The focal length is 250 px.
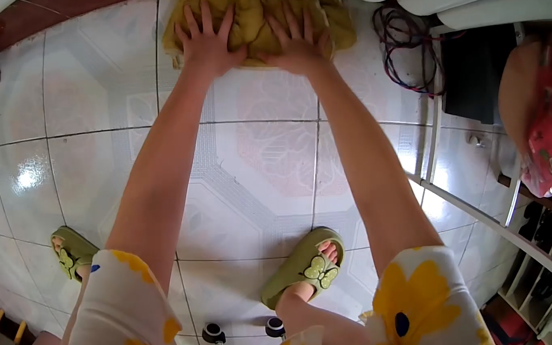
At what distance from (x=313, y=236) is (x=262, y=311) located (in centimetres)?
28.0

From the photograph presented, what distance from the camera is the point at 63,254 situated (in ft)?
1.305

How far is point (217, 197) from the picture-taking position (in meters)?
0.480

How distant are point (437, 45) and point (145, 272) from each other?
0.642m

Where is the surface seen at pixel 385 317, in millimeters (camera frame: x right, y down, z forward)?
(93, 121, 170)

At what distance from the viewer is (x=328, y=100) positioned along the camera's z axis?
1.002 ft

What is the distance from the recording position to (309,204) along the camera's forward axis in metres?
0.519

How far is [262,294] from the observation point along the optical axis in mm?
555

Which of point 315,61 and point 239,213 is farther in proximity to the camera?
point 239,213

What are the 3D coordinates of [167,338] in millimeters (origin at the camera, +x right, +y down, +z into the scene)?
(-92, 147, 169)

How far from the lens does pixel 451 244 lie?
684 mm

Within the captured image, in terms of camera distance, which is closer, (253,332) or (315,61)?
(315,61)

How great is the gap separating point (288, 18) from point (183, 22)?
7.43 inches

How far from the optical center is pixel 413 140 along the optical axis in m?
0.531

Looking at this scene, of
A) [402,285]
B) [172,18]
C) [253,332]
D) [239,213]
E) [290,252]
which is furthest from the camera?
[253,332]

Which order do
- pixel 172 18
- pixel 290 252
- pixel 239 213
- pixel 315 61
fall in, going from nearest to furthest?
pixel 315 61
pixel 172 18
pixel 239 213
pixel 290 252

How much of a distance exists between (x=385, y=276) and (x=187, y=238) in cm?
42.6

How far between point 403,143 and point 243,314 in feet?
1.940

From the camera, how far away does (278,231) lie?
52.7 centimetres

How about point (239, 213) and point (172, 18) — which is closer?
point (172, 18)

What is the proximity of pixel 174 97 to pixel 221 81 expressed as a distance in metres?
0.151

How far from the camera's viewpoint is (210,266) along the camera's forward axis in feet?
1.751

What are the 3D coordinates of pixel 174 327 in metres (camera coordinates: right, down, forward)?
(-0.087, 0.139, 0.178)
